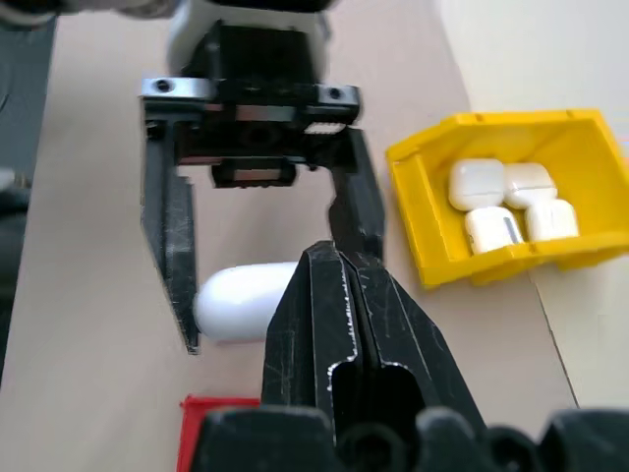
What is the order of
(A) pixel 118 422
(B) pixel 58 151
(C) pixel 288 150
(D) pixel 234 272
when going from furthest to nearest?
(B) pixel 58 151
(A) pixel 118 422
(C) pixel 288 150
(D) pixel 234 272

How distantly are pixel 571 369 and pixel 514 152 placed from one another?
18.6cm

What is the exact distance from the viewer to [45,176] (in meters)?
0.277

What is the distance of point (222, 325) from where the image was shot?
0.105 metres

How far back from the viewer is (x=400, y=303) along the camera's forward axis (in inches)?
2.77

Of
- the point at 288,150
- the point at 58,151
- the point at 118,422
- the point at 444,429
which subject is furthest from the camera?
the point at 58,151

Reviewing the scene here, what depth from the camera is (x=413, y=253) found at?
0.308m

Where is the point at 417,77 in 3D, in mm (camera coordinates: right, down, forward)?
(109, -161, 392)

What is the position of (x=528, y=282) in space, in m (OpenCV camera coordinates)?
(0.188, 0.041, 0.331)

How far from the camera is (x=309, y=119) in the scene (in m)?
0.145

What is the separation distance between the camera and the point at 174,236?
119 mm

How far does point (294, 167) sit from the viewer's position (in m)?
0.171

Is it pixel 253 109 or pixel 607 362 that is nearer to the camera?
pixel 253 109

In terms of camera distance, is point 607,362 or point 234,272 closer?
point 234,272

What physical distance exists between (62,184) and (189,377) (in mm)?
166

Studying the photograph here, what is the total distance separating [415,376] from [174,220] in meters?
0.089

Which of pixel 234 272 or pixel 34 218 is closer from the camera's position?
pixel 234 272

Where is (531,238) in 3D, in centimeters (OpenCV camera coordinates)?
(18.9, 0.3, 32.8)

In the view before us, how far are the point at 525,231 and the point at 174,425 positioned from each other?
314 millimetres

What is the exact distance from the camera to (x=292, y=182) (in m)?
0.179

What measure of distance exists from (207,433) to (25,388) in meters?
0.249

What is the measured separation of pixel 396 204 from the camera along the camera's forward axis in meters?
0.326

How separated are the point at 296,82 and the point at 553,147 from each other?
0.964 feet
